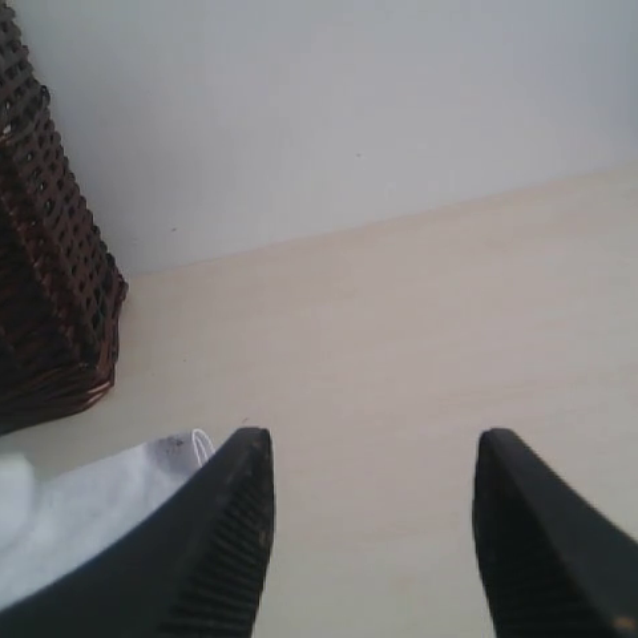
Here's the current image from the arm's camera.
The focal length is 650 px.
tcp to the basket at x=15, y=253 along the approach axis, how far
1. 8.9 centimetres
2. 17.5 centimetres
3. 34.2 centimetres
3
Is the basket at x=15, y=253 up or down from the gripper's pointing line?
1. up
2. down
2
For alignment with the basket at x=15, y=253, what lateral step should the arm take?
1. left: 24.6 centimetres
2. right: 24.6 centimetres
1
